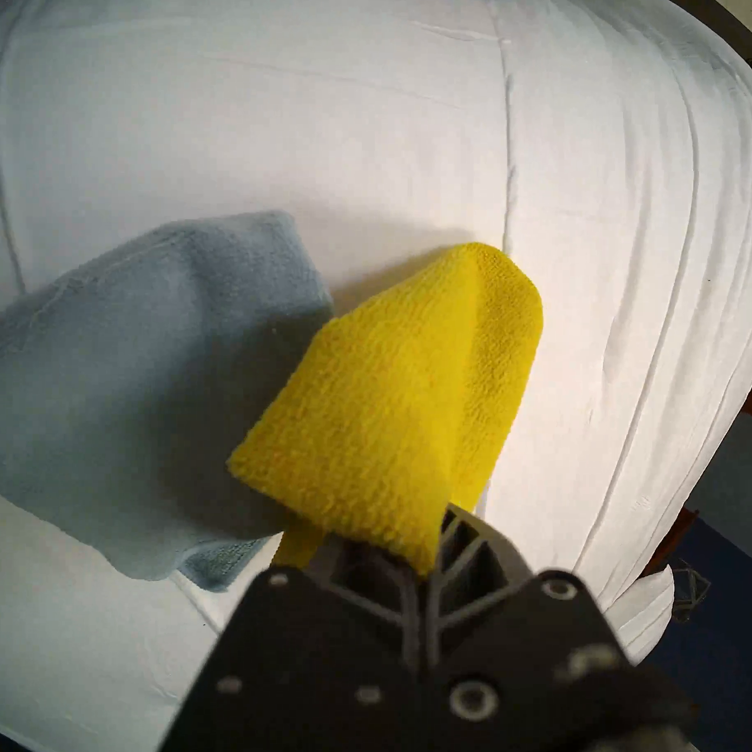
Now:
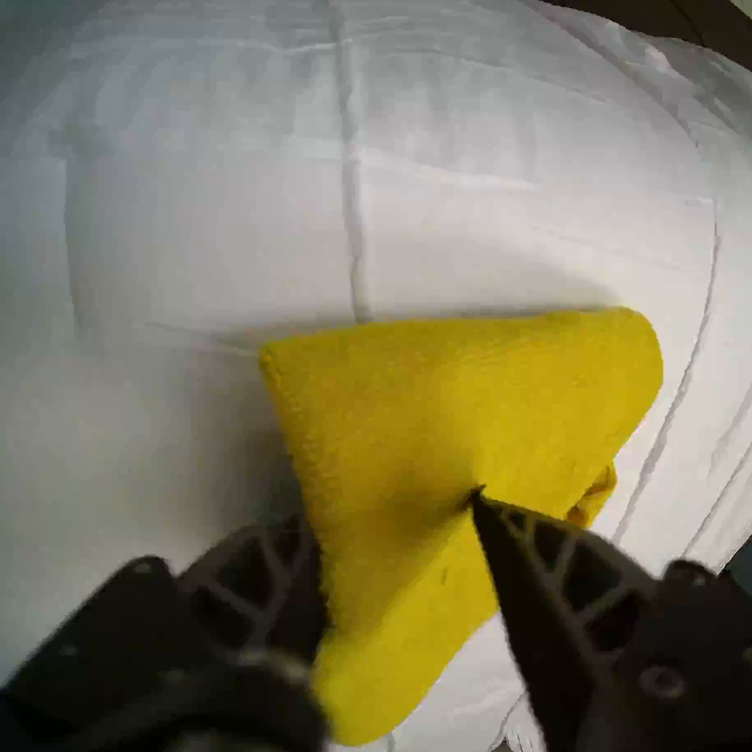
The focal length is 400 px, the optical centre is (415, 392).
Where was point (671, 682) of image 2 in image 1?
on the gripper
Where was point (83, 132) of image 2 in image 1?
out of view
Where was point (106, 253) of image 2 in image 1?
out of view
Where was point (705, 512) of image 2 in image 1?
[621, 433]
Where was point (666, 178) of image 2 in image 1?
[411, 7]
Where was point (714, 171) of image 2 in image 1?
[502, 11]
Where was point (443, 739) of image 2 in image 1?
hidden
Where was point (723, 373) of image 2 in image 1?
[572, 249]
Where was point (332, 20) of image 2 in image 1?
out of view
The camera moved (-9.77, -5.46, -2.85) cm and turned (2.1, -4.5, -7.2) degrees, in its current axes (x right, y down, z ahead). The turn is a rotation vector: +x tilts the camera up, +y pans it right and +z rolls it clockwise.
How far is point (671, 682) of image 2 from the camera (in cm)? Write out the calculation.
Match in image 1: it moves with the camera, so can't triangulate
Depth by eye ≈ 4.6 cm
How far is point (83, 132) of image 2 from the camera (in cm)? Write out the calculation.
Match in image 1: out of view, so can't triangulate
Depth by eye ≈ 9.6 cm
